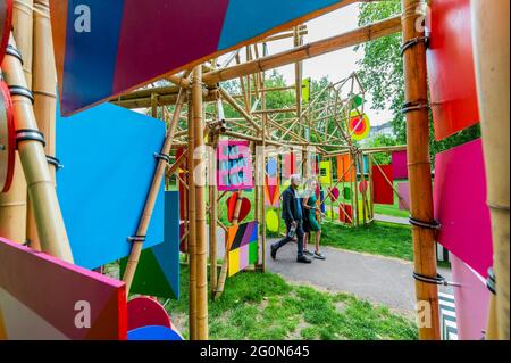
farther from viewpoint the colorful painted panel at (x=107, y=181) vs point (x=417, y=8):
colorful painted panel at (x=107, y=181)
farther from viewpoint the red curved shape at (x=147, y=313) vs point (x=177, y=8):
red curved shape at (x=147, y=313)
farther from viewpoint the bamboo pole at (x=199, y=207) vs point (x=507, y=297):
bamboo pole at (x=199, y=207)
depth at point (x=60, y=43) (m):
1.87
3D distance between the bamboo pole at (x=199, y=207) and the red curved shape at (x=147, y=313) (m):
1.05
